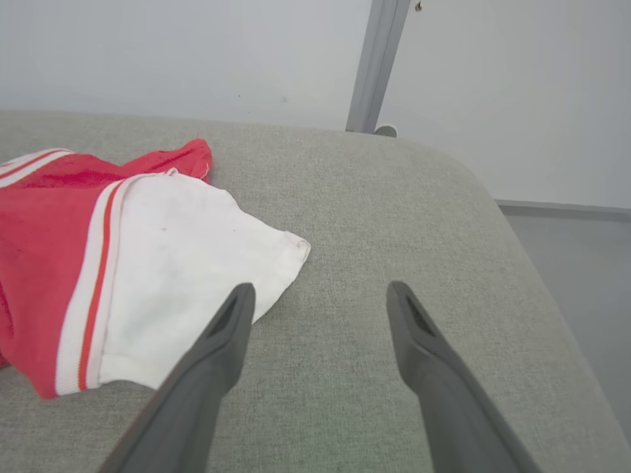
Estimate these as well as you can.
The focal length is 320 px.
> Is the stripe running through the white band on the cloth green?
No, the stripe running through the white band is red.
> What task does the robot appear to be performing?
Handling or folding a cloth
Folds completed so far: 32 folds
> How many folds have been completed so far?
A total of 32 folds have been completed so far.
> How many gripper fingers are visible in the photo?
Two gripper fingers
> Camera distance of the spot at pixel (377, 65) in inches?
18.1 inches
